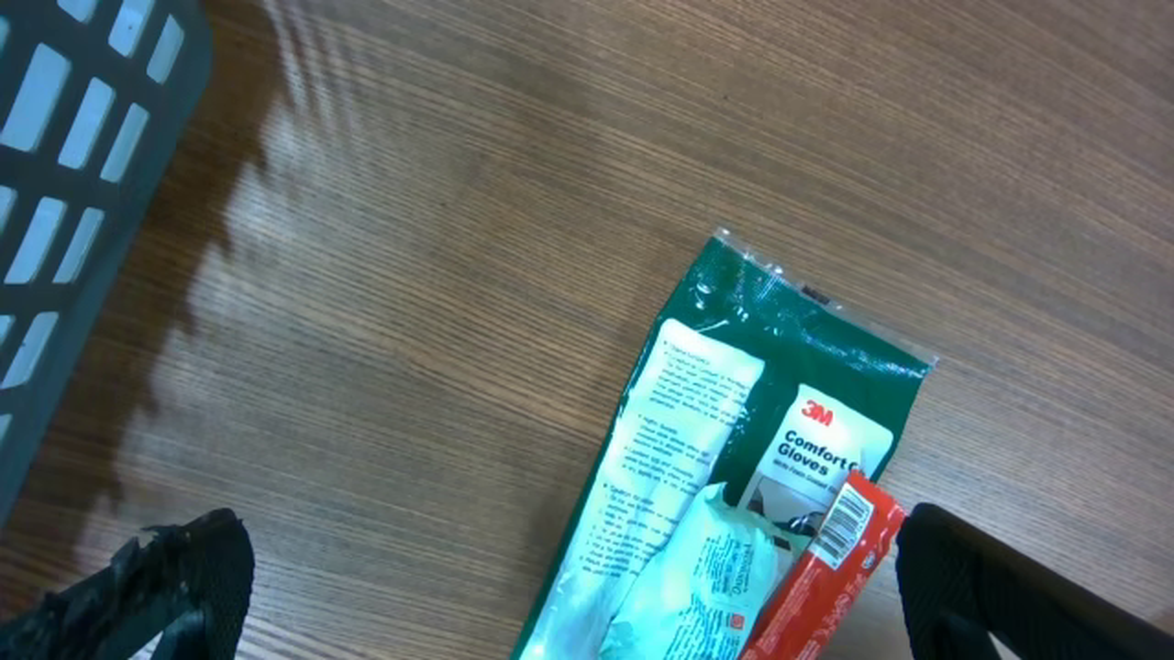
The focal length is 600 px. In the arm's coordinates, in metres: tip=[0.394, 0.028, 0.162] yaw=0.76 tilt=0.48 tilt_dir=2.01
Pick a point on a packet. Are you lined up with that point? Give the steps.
Packet: at (804, 613)
Spot straight below the gripper: (522, 405)
Error right in the picture ≈ 0.110 m
Error up in the picture ≈ -0.079 m
Picture right, in the arm's axes = (cos(yaw), sin(yaw)) = (cos(0.76), sin(0.76)) = (0.725, 0.689)
Picture up, in the arm's axes = (-sin(yaw), cos(yaw)) = (-0.689, 0.725)
Move = error right × picture right + error up × picture up = 0.110 × (0.725, 0.689) + (-0.079) × (-0.689, 0.725) = (0.134, 0.019) m
New position = tip + move = (0.394, 0.028) + (0.134, 0.019) = (0.528, 0.047) m
Length of the move = √(0.134² + 0.019²) = 0.135 m
Lined up (within 0.02 m)? 0.135 ≥ 0.02, so no
